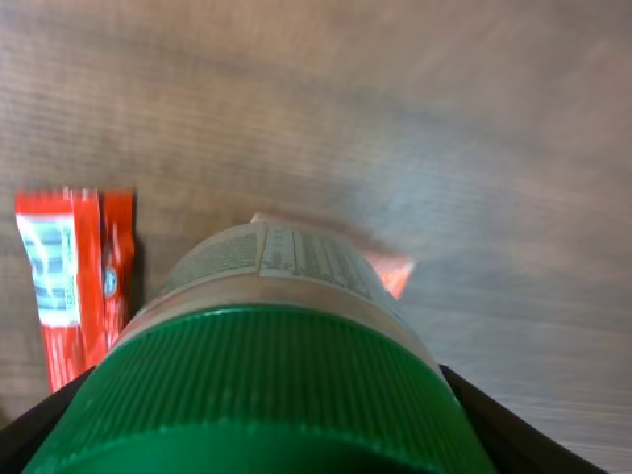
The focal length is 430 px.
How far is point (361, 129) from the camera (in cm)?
15.3
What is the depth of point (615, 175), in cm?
19.1
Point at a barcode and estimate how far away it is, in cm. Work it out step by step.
Location: (48, 232)
Opposite edges: (32, 271), (76, 268)
Size in pixels = sqrt((76 - 32)^2 + (271 - 268)^2) = 44 px
Real size: about 1.4 cm
Depth = focal length * real size / size in pixels = 430 * 1.4 / 44 = 13.7 cm
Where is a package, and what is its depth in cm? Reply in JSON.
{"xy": [74, 221], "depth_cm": 13.2}
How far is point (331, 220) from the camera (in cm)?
16.0
